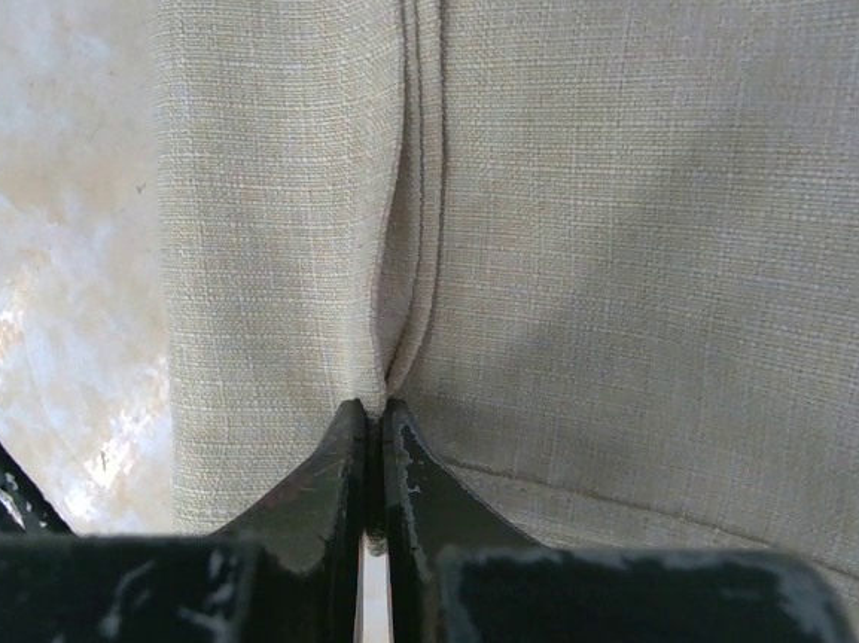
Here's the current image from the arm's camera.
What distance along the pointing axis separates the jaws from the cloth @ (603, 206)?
Around 1.9 cm forward.
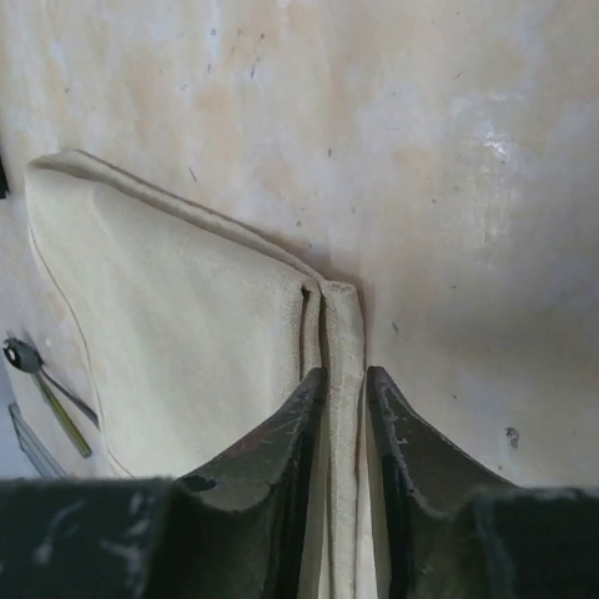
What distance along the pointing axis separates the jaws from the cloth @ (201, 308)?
Around 6.6 cm forward.
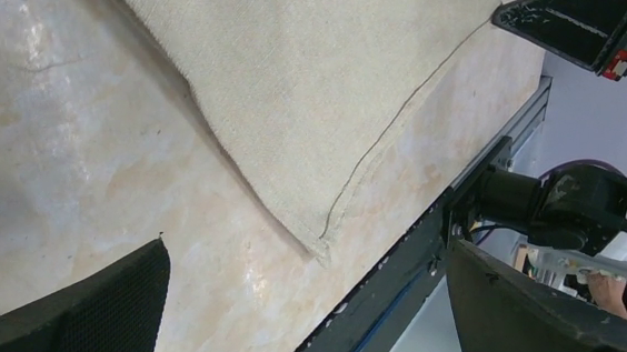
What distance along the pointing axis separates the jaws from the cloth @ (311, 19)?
Around 14.4 cm forward.
